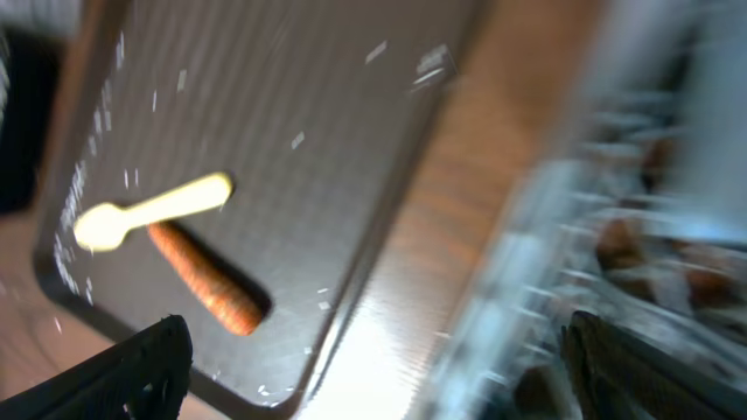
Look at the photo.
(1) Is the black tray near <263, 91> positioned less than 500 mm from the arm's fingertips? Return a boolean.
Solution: True
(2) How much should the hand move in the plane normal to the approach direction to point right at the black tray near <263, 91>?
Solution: Left 85 mm; up 31 mm
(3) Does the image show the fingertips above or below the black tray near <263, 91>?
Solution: Below
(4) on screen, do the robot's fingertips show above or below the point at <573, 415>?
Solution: Above
